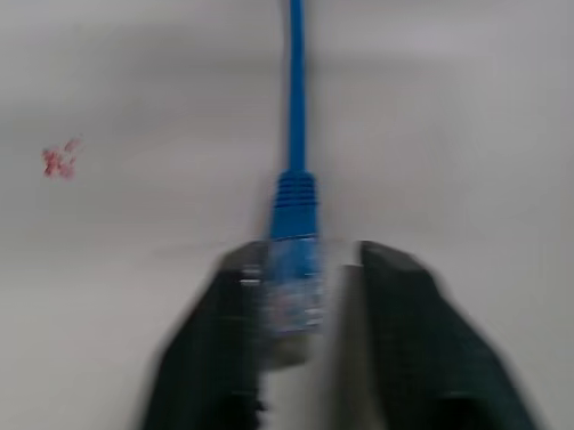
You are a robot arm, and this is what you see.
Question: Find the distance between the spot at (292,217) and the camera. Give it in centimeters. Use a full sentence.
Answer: The spot at (292,217) sits 9.9 cm from the camera.

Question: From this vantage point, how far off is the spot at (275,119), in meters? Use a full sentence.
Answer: The range from the camera to the spot at (275,119) is 0.118 m.

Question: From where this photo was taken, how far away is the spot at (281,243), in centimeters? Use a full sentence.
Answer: The spot at (281,243) is at a depth of 9.4 cm.

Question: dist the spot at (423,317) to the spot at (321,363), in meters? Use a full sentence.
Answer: The spot at (321,363) lies at a distance from the spot at (423,317) of about 0.029 m.

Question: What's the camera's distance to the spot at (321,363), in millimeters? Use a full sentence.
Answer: The camera sees the spot at (321,363) at a depth of 92 mm.

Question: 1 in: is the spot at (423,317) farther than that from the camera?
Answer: Yes.

